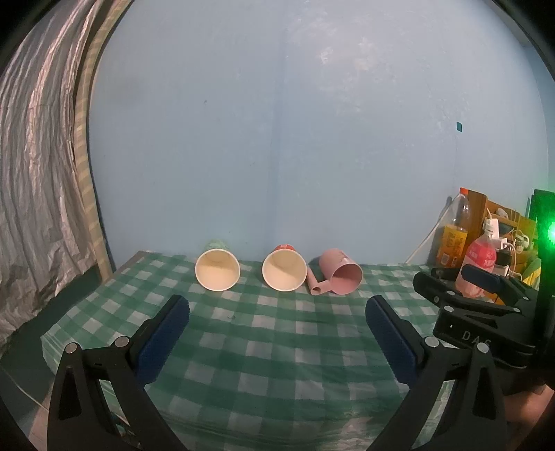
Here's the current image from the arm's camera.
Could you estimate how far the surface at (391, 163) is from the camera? About 469 millimeters.
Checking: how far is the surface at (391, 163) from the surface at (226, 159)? About 410 millimeters.
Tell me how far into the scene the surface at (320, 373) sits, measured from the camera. About 232 millimeters.
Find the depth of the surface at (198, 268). About 381 millimeters.
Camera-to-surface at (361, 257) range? About 552 millimeters.
